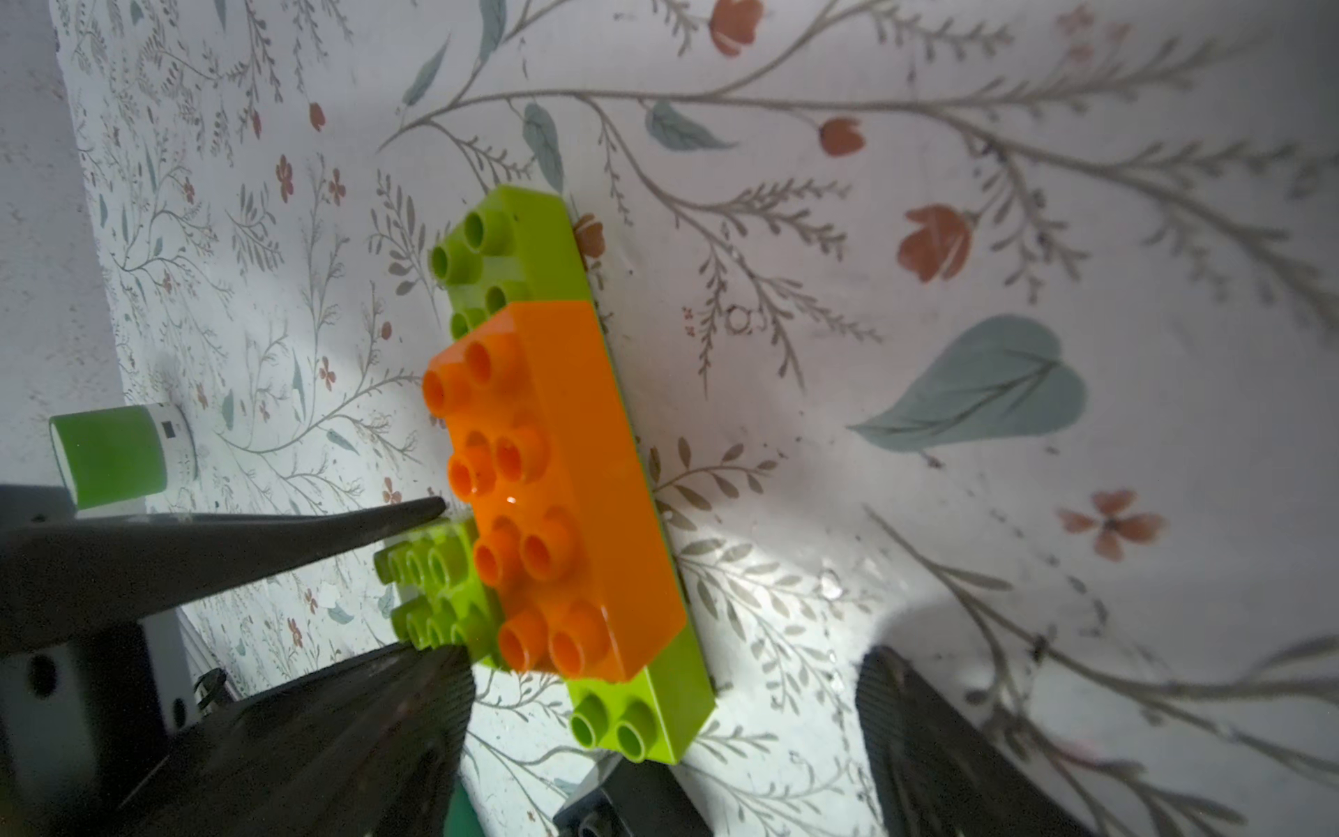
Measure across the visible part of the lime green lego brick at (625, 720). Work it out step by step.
Actual size ≈ 3.6 cm
Opposite edges: (578, 743), (709, 681)
Size in the image = sqrt((709 - 578)^2 + (743 - 681)^2) = 145 px
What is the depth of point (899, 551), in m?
0.09
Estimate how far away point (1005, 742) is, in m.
0.09
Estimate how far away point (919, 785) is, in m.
0.08
